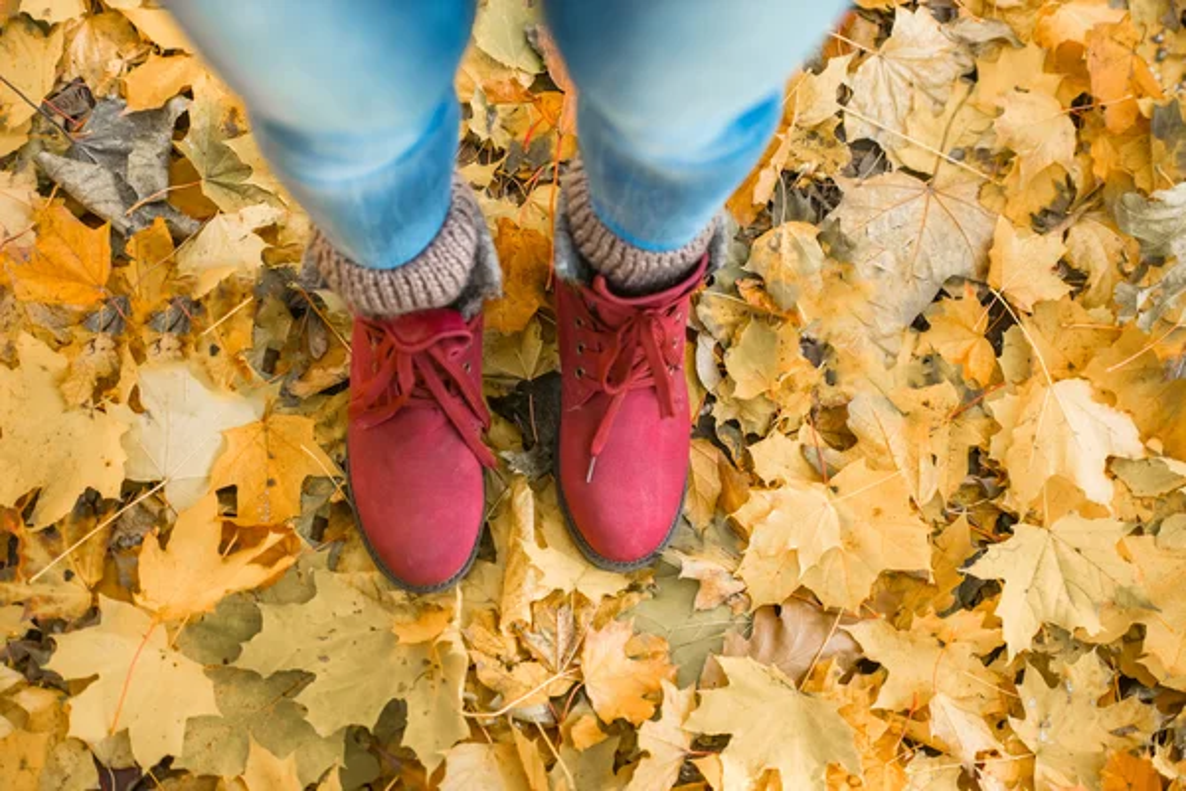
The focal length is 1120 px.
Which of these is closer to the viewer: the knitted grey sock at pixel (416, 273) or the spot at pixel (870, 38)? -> the knitted grey sock at pixel (416, 273)
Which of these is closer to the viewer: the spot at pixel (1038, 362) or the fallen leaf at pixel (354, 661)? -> the fallen leaf at pixel (354, 661)
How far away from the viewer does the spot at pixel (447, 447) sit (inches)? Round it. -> approx. 32 in
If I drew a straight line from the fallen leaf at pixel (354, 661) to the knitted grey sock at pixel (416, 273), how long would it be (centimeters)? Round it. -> approx. 29 cm
